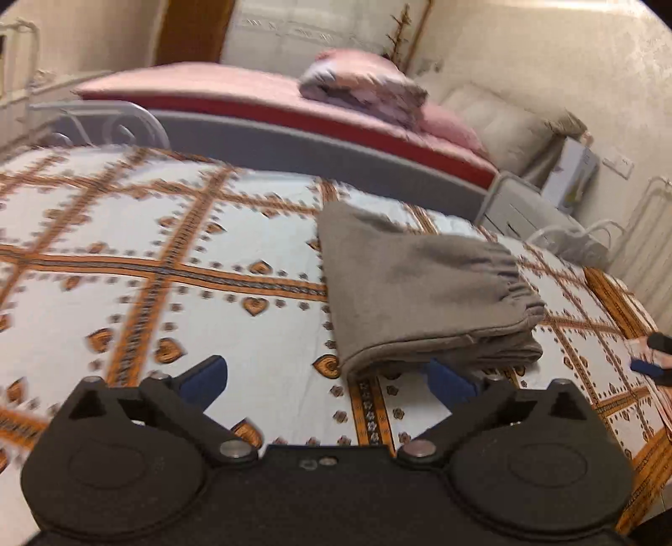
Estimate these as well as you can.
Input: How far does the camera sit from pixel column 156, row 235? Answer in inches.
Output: Roughly 13.0 in.
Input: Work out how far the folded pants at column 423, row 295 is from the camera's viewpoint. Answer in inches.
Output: About 12.6 in.
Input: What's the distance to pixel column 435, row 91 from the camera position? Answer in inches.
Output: The camera is 75.6 in from pixel column 435, row 91.
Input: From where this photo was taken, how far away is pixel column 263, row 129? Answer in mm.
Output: It's roughly 969 mm from the lens.
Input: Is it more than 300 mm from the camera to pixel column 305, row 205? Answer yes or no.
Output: Yes.
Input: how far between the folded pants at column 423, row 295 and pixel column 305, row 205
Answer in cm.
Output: Around 26.3 cm.
